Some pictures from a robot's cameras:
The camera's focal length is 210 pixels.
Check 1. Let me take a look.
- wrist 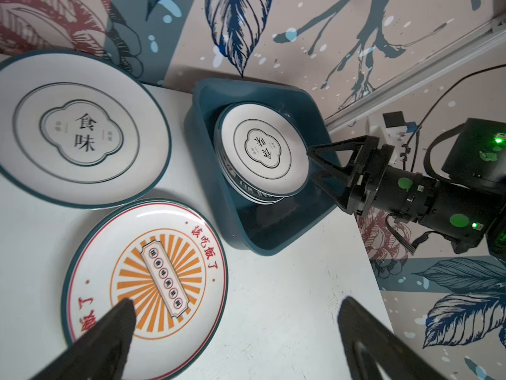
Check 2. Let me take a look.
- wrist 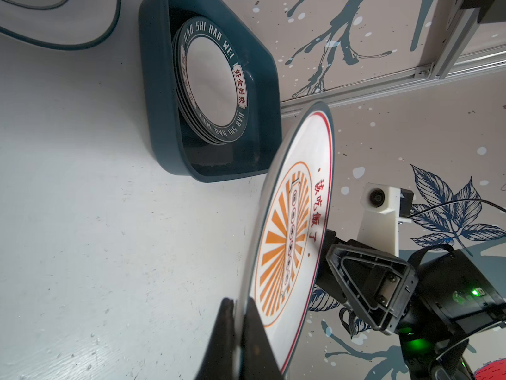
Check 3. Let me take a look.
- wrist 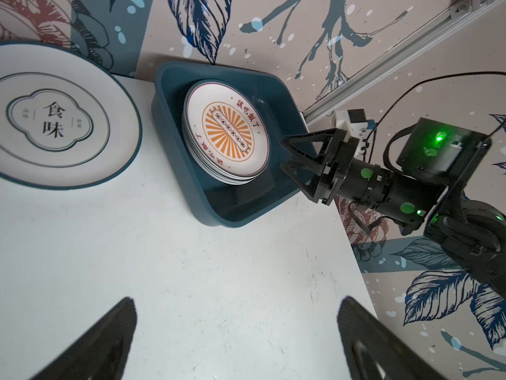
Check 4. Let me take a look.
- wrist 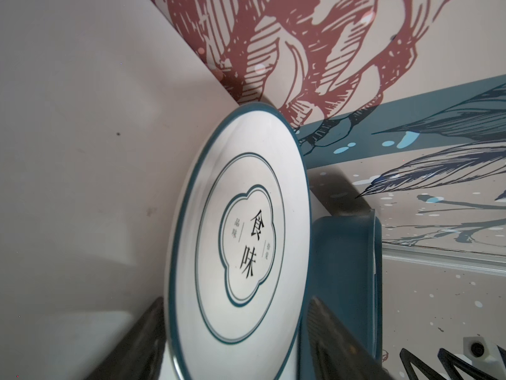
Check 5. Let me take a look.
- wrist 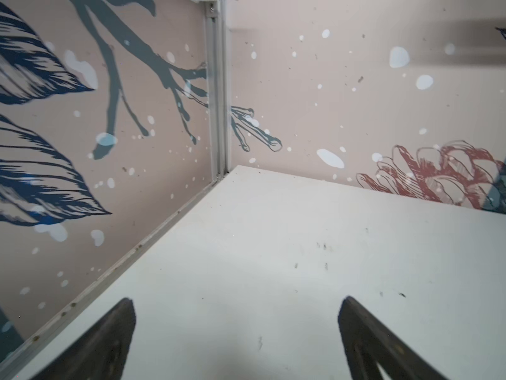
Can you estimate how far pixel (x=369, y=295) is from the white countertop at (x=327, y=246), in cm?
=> 8 cm
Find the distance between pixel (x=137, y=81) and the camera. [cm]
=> 31 cm
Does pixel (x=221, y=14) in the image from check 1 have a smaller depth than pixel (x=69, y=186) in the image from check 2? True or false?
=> false
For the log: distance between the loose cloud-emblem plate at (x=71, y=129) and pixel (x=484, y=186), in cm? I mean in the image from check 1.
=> 45 cm
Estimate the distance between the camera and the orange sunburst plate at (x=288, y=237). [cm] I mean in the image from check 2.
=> 17 cm
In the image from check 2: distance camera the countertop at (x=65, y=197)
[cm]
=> 19 cm
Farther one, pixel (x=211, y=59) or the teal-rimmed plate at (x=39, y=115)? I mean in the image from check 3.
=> pixel (x=211, y=59)
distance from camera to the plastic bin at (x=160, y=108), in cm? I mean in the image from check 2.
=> 24 cm
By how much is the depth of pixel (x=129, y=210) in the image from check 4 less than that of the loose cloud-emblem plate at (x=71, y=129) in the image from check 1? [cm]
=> 14 cm
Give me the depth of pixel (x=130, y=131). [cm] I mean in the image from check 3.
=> 29 cm
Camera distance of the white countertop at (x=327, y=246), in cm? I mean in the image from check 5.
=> 32 cm
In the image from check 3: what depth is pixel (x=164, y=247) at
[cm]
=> 29 cm
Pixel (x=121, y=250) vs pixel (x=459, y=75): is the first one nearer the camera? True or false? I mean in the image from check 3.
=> true
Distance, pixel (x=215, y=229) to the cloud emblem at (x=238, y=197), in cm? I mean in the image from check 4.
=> 3 cm
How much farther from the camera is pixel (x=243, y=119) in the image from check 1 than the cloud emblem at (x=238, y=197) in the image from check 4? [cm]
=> 24 cm
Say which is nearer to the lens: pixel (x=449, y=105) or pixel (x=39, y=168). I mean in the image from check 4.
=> pixel (x=39, y=168)
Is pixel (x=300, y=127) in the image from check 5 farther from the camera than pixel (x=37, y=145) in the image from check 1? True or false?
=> true
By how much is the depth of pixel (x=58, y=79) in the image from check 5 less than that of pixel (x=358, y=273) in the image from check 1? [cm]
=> 36 cm
